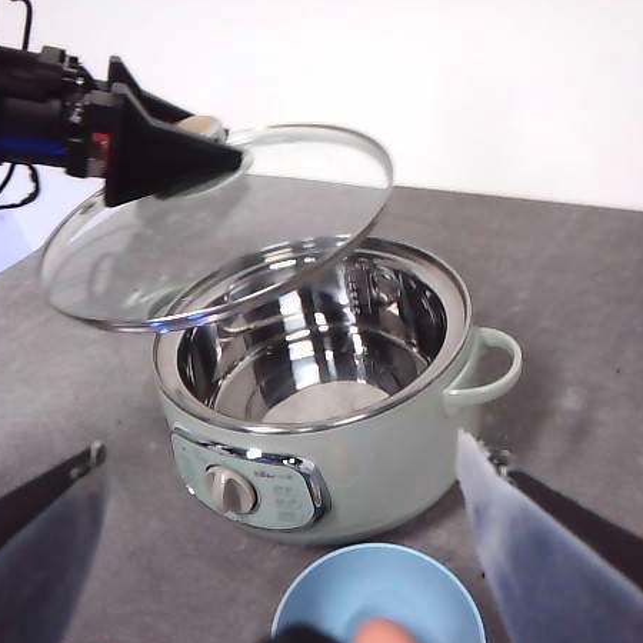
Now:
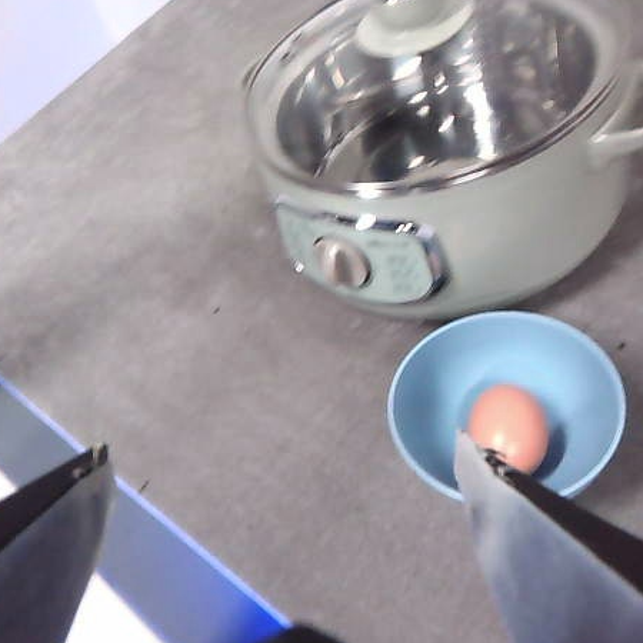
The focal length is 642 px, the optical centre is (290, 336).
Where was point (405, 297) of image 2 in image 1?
[289, 525]
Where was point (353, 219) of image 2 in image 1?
[243, 451]
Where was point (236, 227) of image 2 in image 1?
[129, 440]
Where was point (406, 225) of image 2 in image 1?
[290, 459]
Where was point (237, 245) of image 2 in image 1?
[129, 458]
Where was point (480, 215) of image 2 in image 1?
[355, 453]
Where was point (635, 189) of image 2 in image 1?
[487, 425]
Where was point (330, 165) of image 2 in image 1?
[224, 388]
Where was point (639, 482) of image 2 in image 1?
out of view
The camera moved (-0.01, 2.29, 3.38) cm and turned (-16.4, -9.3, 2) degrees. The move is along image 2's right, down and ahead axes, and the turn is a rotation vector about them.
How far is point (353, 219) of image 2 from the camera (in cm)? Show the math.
In image 1: (243, 451)
Lens distortion: small
Without the rotation = (243, 451) rotated by (16.4, 9.3, -2) degrees = (349, 265)
Parallax in y = 265 − 219 = 46 px
Pixels from centre = 265 − 336 = -71 px
Depth = (focal length × move down − pixels from centre × move ahead) / parallax = (642 × 2.29 − (-71) × 3.38) / 46 = (1470.18 − (-239.98)) / 46 = 1710.16 / 46 = 37.2 cm
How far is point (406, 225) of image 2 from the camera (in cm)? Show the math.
In image 1: (290, 459)
Lens distortion: small
Without the rotation = (290, 459) rotated by (16.4, 9.3, -2) degrees = (396, 272)
Parallax in y = 272 − 225 = 47 px
Pixels from centre = 272 − 336 = -64 px
Depth = (focal length × move down − pixels from centre × move ahead) / parallax = (642 × 2.29 − (-64) × 3.38) / 47 = (1470.18 − (-216.32)) / 47 = 1686.5 / 47 = 35.9 cm
